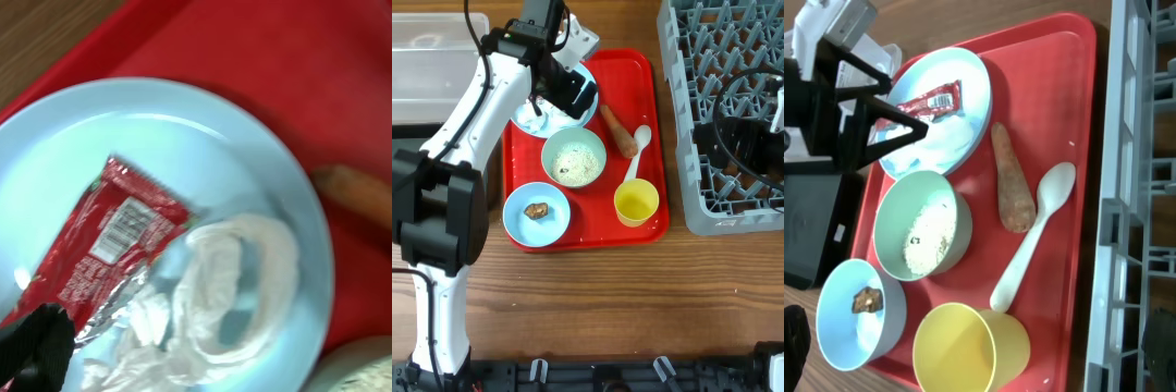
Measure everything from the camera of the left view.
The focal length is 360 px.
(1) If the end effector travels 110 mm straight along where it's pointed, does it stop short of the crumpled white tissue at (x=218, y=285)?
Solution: Nope
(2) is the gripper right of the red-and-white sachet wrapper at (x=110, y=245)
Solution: Yep
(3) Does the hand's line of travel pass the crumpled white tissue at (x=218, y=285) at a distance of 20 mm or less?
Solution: Nope
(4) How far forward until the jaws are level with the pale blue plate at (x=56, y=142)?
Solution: 10.1 cm
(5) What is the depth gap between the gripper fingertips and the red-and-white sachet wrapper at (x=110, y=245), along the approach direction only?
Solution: 7.1 cm
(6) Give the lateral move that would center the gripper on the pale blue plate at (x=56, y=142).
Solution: Left by 9.3 cm
